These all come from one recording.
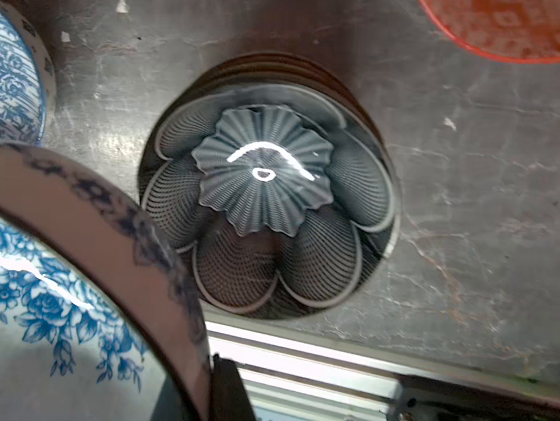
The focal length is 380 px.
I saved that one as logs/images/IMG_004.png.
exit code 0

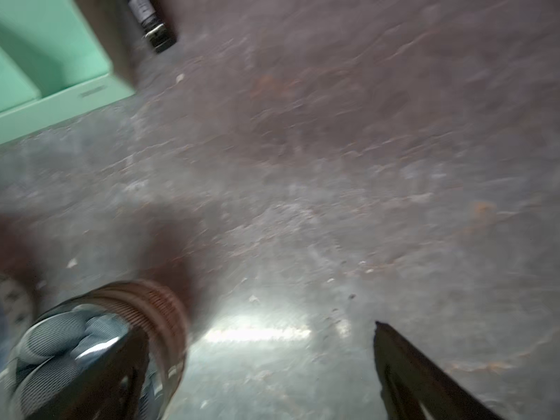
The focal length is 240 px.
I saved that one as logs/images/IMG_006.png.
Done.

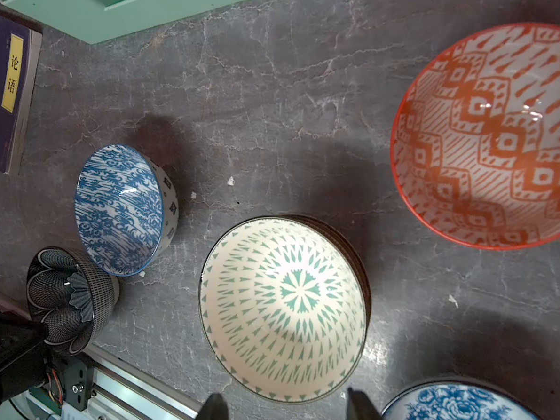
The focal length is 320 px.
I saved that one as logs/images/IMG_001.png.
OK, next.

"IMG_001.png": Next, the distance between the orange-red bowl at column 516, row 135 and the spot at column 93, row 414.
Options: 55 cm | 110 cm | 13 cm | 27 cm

55 cm

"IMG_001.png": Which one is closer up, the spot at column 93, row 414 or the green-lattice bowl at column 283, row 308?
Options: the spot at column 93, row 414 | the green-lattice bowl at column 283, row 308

the green-lattice bowl at column 283, row 308

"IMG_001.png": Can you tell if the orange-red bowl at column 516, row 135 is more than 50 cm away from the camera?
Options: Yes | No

No

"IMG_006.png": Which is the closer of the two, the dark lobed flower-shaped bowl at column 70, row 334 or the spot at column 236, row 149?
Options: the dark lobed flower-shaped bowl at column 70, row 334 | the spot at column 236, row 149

the dark lobed flower-shaped bowl at column 70, row 334

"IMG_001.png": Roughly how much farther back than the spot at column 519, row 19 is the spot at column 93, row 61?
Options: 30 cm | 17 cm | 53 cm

17 cm

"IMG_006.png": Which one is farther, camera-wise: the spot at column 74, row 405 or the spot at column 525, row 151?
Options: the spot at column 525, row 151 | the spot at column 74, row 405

the spot at column 525, row 151

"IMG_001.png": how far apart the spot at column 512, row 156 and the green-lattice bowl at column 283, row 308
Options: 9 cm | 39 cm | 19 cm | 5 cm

19 cm

